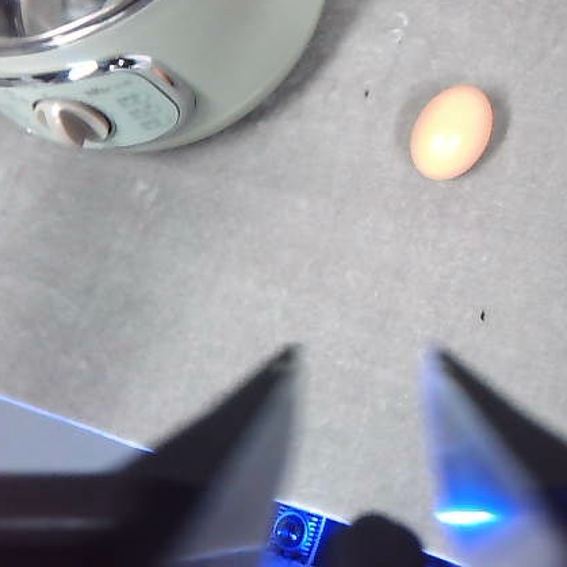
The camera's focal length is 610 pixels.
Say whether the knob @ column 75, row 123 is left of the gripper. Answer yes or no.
yes

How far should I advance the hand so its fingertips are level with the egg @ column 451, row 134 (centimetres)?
23.4 centimetres

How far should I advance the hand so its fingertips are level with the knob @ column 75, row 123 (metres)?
0.223 metres

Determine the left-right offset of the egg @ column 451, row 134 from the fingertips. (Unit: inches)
2.0 inches to the right

